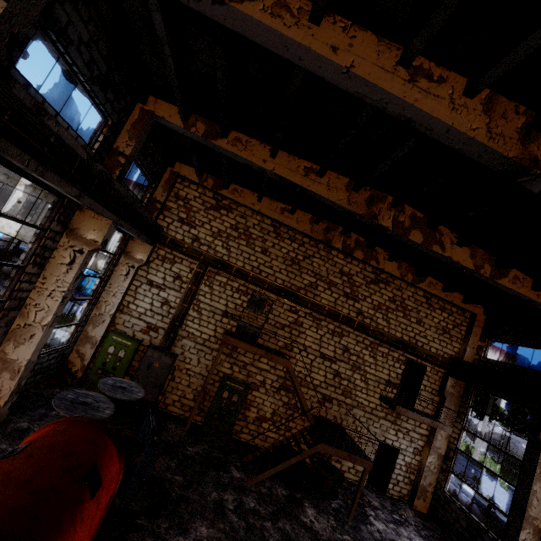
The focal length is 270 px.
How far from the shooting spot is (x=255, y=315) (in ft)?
73.3

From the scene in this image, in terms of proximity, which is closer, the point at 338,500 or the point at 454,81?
the point at 454,81

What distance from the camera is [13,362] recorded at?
7.37 metres

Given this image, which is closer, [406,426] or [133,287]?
[133,287]

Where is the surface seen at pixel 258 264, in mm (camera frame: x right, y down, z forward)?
(-605, -313, 13352)

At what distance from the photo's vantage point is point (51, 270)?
25.3 ft

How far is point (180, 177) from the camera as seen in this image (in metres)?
13.1

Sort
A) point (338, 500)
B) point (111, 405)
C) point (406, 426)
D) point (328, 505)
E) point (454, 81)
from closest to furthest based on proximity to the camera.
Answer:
point (454, 81) < point (111, 405) < point (328, 505) < point (338, 500) < point (406, 426)

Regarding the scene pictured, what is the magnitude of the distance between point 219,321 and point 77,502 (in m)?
8.63

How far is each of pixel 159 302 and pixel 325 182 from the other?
8936 millimetres

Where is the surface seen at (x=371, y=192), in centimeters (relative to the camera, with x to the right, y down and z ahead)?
(352, -272, 941)

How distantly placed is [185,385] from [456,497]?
1630 cm

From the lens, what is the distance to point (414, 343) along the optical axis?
14.2 m

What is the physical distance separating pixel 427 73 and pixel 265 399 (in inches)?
507

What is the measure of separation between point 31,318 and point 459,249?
542 inches

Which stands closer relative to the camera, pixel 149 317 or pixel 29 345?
pixel 29 345

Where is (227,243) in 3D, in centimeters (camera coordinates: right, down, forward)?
(-209, -134, 1322)

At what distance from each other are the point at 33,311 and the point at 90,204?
359cm

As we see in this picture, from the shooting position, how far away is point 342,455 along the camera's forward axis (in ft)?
33.2

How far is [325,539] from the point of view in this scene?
8.59 metres

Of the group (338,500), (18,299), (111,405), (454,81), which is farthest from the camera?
(338,500)

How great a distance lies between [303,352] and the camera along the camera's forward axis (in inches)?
523

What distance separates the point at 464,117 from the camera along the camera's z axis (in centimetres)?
484
